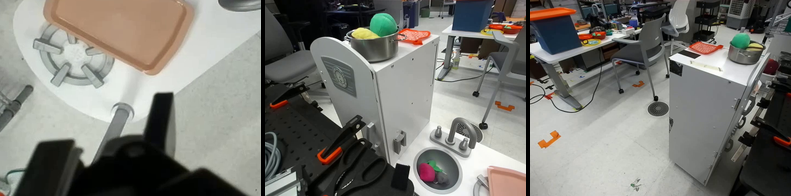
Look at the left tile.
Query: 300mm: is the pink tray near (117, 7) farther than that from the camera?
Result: Yep.
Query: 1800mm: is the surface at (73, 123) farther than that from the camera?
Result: Nope.
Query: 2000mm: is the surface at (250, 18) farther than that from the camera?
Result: Nope.
